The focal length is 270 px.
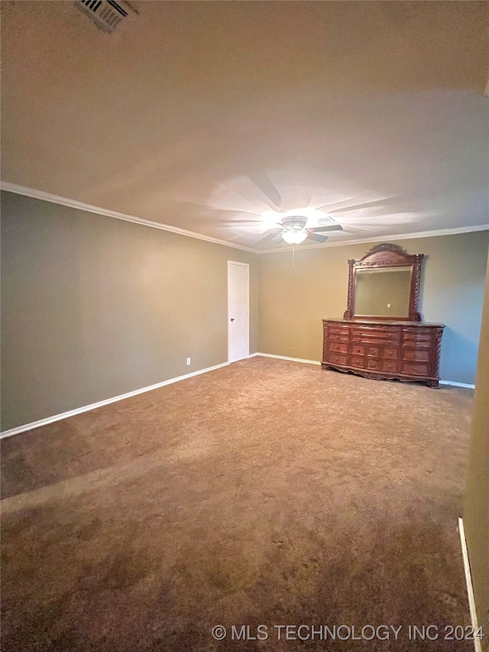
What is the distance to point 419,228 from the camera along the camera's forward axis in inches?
163

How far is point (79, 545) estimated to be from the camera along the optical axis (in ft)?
5.10

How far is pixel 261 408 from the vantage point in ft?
11.3

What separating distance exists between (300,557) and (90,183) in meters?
3.37

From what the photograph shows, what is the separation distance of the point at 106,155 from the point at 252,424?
285 cm

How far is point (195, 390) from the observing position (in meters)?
4.10

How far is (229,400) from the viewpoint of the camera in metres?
3.69

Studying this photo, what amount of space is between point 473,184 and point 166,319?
159 inches

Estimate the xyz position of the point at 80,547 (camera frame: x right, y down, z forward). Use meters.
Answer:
(-0.95, 1.28, 1.54)

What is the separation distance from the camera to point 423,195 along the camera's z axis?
2760 mm

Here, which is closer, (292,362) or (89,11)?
(89,11)

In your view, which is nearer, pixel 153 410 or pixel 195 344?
pixel 153 410

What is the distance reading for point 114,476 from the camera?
2156 millimetres

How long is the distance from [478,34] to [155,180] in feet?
7.36

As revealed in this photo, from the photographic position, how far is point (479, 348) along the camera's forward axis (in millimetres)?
1700

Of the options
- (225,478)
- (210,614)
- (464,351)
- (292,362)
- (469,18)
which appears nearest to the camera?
(469,18)

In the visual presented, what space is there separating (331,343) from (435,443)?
257 cm

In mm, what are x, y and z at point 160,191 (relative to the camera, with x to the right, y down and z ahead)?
(-862, -1373, 2709)

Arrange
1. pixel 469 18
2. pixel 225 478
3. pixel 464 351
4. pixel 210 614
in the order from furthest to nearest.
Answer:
pixel 464 351
pixel 225 478
pixel 210 614
pixel 469 18

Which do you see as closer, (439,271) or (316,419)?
(316,419)

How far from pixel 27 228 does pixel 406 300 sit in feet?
17.9

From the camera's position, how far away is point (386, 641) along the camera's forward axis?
1122 millimetres

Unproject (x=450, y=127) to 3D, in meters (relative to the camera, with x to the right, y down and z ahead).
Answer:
(1.28, -1.24, 1.65)
